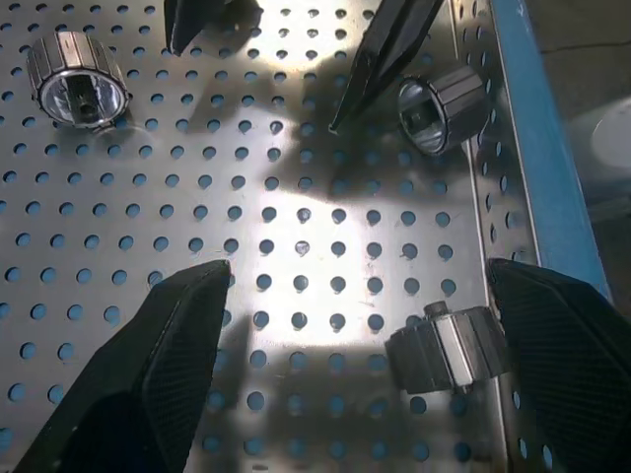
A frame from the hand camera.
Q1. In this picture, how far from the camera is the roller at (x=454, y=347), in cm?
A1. approximately 11.8cm

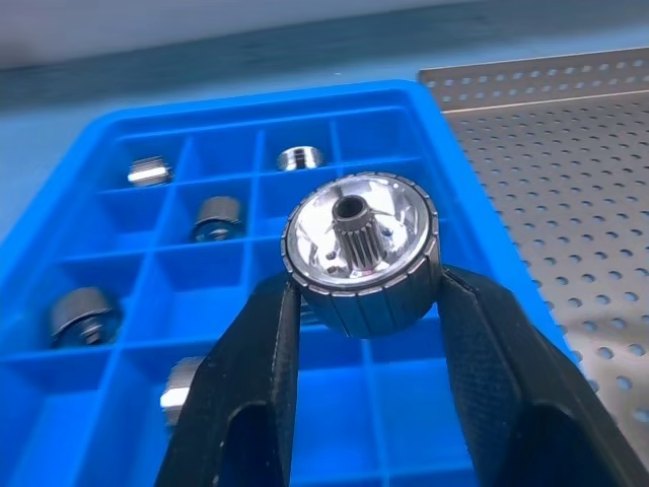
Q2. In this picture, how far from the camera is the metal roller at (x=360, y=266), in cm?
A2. approximately 8.8cm

